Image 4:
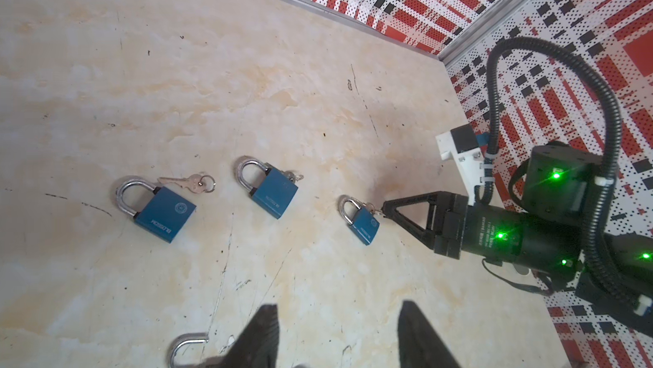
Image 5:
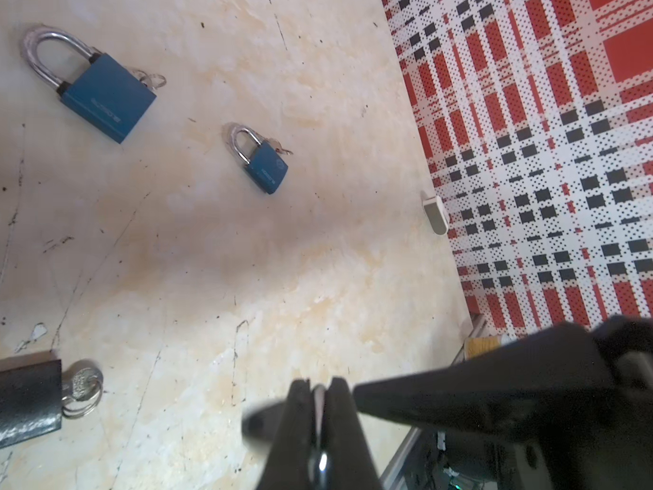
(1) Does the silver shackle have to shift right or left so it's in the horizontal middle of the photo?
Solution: right
